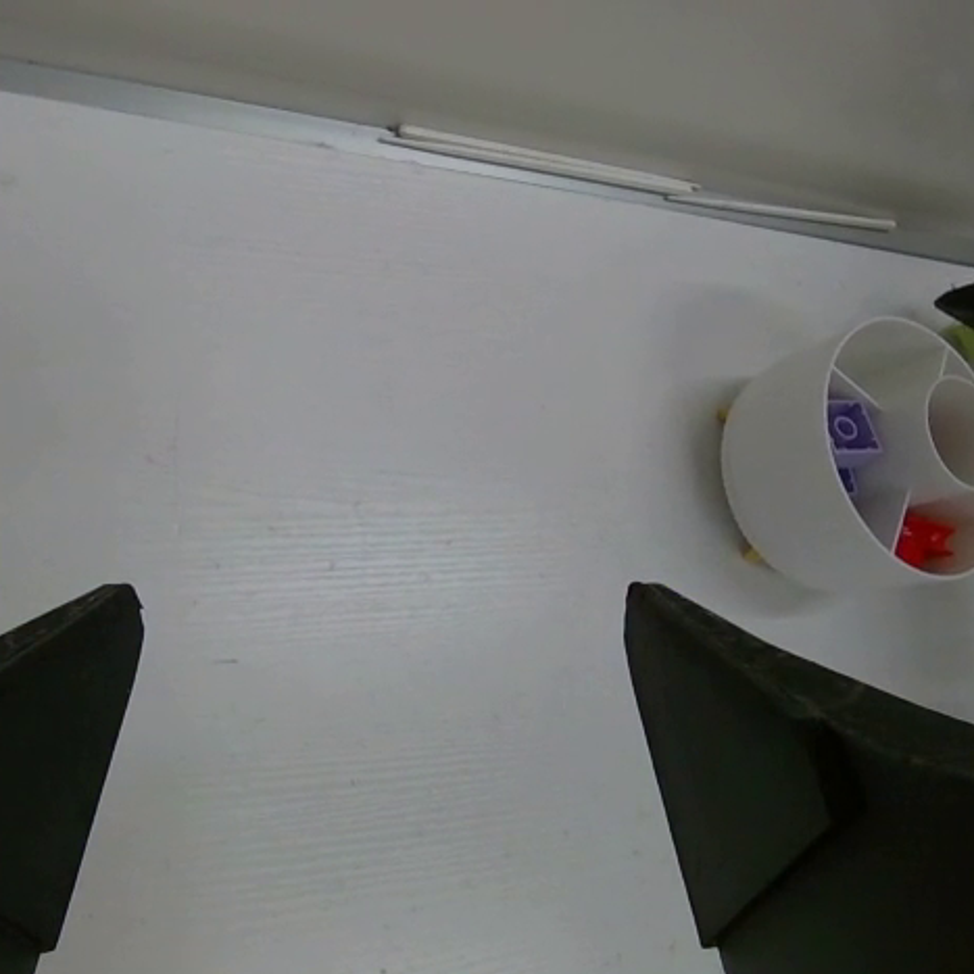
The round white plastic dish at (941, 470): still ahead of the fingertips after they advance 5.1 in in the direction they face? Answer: yes
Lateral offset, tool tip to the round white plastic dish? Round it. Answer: 11 in right
